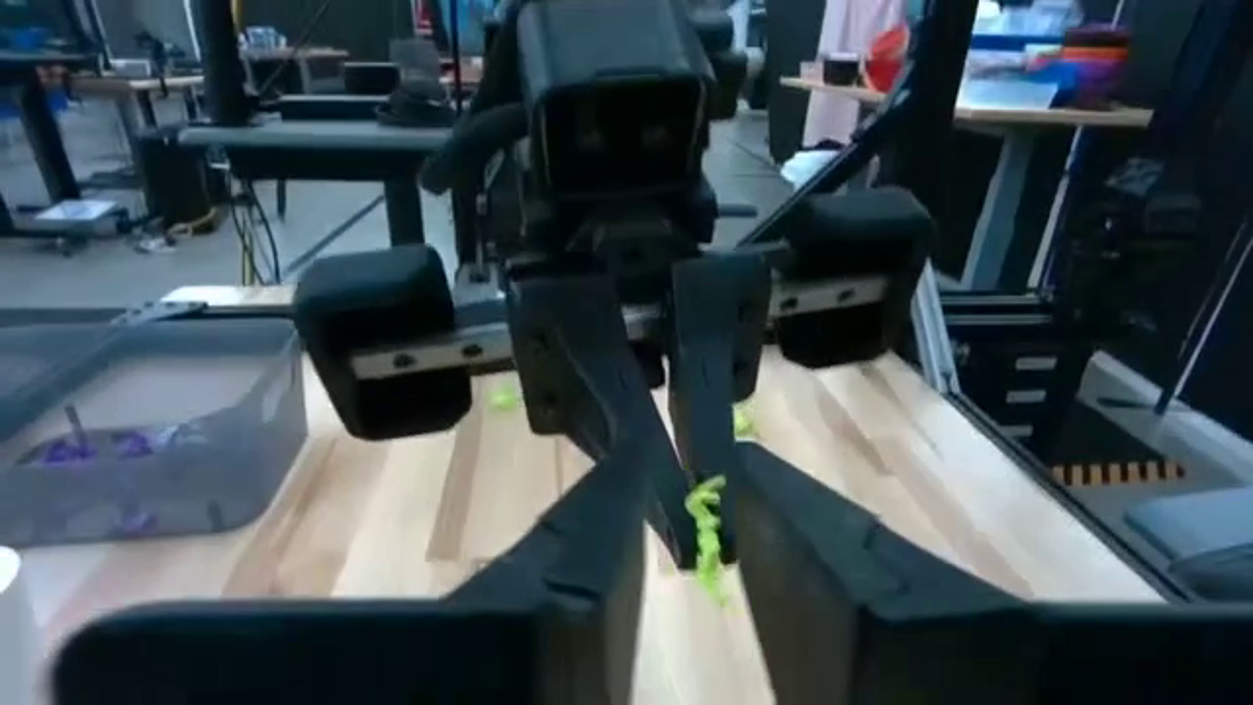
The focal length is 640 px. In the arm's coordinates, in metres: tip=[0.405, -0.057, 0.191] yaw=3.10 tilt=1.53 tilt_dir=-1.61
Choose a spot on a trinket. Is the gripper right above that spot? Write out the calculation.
Trinket: pixel (707, 527)
Spot straight below the gripper: below the image
Error right in the image ≈ 0.007 m
Error up in the image ≈ 0.021 m
Image right, in the arm's axes = (cos(yaw), sin(yaw)) = (cos(3.10), sin(3.10)) = (-0.999, 0.042)
Image up, in the arm's axes = (-sin(yaw), cos(yaw)) = (-0.042, -0.999)
Move = error right · image right + error up · image up = 0.007 · (-0.999, 0.042) + 0.021 · (-0.042, -0.999) = (-0.008, -0.021) m
New position = tip + move = (0.405, -0.057) + (-0.008, -0.021) = (0.397, -0.078) m
Length of the move = √((-0.008)² + (-0.021)²) = 0.022 m
Lined up (within 0.02 m)? 0.022 ≥ 0.02, so no
